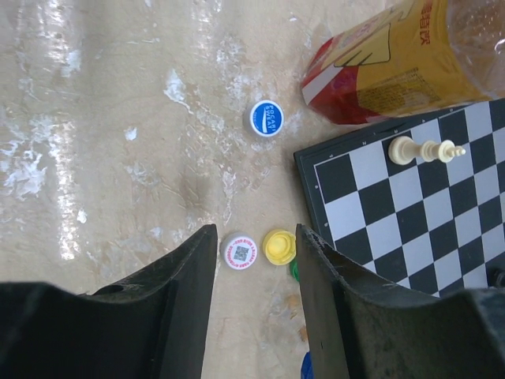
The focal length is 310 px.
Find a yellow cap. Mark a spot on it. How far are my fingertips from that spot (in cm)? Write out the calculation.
Where the fingertips would meet: at (255, 231), depth ≈ 14.9 cm
Yellow cap: at (280, 247), depth ≈ 27.7 cm
Ahead = object depth - fingertip depth = 27.7 - 14.9 = 12.8 cm
Right of the fingertips ≈ 2.1 cm
Down from the fingertips ≈ 2.9 cm
Total distance = sqrt(ahead^2 + right^2 + down^2) = sqrt(12.8^2 + 2.1^2 + 2.9^2) = 13.3 cm
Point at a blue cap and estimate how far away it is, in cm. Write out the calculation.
Position in the image: (267, 118)
Edge pixels: (265, 100), (265, 136)
Size in pixels = 136 - 100 = 36 px
Actual size ≈ 2.8 cm
Distance from the camera = focal length * actual size / size in pixels = 310 * 2.8 / 36 = 24.1 cm
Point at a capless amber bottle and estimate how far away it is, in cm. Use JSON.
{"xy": [394, 64], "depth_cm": 17.0}
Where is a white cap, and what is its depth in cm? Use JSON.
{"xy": [238, 251], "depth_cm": 25.9}
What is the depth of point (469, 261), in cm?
34.0
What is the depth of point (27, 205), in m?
0.212
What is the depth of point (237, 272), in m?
0.272
